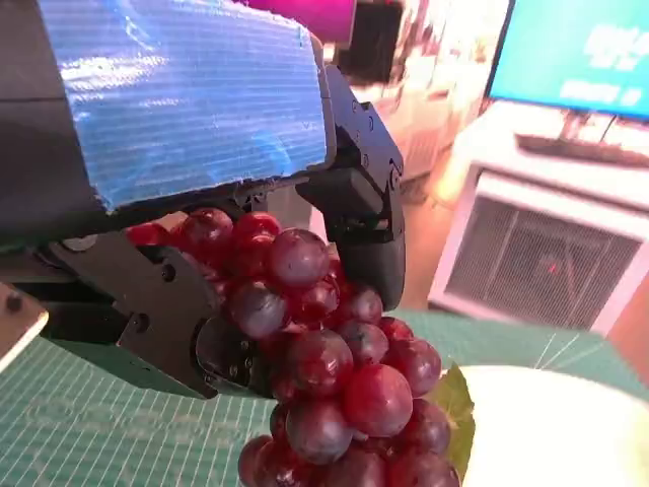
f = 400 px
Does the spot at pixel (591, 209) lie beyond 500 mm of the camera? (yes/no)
Yes
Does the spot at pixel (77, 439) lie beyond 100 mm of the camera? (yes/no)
Yes
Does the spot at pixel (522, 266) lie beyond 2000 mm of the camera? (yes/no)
No
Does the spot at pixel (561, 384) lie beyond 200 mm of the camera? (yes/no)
Yes
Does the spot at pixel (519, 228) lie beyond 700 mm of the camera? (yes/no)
Yes
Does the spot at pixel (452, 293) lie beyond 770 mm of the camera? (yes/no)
Yes
